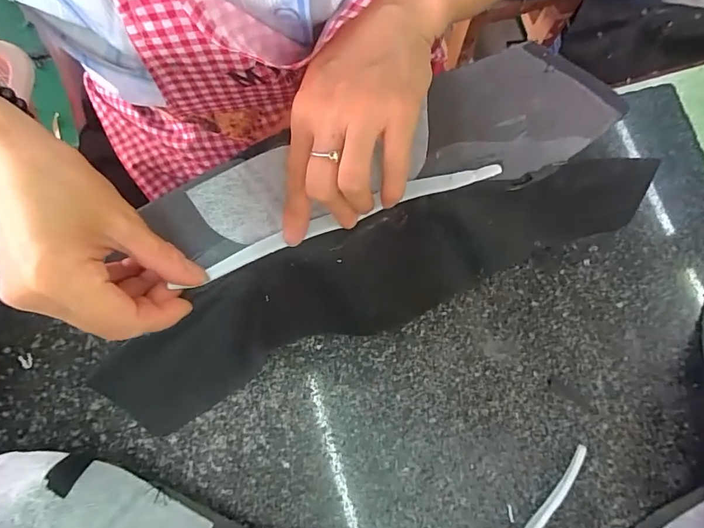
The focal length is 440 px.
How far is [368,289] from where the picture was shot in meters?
0.284

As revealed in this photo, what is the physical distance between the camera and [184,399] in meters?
0.268

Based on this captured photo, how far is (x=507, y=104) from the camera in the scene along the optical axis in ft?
0.813

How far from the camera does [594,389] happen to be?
281 mm

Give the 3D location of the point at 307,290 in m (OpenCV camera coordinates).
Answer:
(-0.029, 0.017, 0.279)

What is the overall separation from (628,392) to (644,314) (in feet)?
0.168

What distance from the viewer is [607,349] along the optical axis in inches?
11.25

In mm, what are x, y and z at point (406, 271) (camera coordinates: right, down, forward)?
(34, 4, 283)

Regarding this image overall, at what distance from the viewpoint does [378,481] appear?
10.50 inches

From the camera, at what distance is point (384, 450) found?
27.0cm

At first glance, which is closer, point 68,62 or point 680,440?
point 680,440

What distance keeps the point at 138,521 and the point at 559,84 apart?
12.35 inches

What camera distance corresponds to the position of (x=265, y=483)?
26.4 cm

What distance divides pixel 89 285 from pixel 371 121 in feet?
0.525

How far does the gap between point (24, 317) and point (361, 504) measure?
24.5cm

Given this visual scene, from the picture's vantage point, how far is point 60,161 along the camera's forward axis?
0.207 m

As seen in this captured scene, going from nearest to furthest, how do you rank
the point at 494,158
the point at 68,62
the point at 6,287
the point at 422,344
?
1. the point at 6,287
2. the point at 494,158
3. the point at 422,344
4. the point at 68,62

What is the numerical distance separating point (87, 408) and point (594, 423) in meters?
0.312

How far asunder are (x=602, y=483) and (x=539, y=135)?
20.8 cm

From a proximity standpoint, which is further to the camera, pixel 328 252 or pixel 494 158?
pixel 328 252

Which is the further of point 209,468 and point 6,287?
point 209,468

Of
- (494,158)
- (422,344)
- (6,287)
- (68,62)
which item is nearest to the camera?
(6,287)

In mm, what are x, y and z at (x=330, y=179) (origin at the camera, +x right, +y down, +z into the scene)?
(-12, -46, 244)
